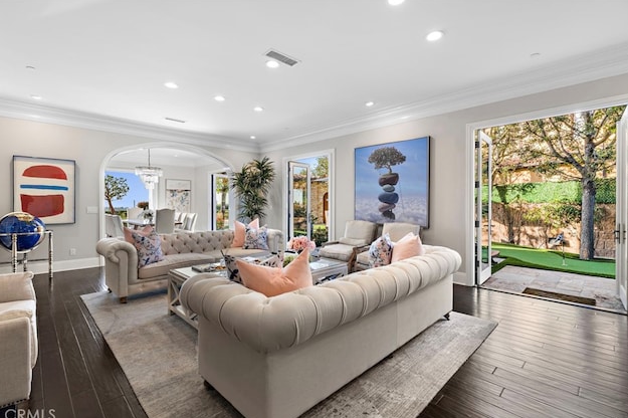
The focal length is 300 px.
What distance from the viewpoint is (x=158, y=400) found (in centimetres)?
187

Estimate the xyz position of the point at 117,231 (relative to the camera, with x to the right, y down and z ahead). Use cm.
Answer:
(-462, 53, 699)

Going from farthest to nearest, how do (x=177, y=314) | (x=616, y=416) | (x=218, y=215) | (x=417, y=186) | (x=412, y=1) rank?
1. (x=218, y=215)
2. (x=417, y=186)
3. (x=177, y=314)
4. (x=412, y=1)
5. (x=616, y=416)

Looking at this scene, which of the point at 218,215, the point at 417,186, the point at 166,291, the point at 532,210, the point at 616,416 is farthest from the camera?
the point at 218,215

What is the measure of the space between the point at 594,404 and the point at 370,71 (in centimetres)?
361

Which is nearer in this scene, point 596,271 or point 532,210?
point 596,271

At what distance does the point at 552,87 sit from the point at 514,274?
10.5ft

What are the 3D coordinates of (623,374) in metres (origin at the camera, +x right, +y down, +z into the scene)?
(2.26, 1.21, 2.17)

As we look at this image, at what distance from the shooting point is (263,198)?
785 centimetres

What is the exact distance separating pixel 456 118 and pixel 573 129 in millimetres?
4017

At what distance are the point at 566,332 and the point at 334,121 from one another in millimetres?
4714

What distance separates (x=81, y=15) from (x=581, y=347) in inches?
205

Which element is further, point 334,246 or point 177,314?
point 334,246

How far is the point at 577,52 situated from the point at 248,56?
142 inches

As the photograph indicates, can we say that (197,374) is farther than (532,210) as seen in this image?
No

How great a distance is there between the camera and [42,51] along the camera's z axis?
3195 mm

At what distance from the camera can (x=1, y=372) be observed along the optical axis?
1503mm

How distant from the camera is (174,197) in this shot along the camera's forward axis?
1098 cm

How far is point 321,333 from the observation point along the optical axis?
5.51 ft

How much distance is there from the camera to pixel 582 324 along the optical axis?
3.10 metres

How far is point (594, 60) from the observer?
3.36m

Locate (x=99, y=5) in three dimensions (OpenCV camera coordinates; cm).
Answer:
(-176, -167, 246)

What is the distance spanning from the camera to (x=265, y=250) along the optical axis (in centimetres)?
526
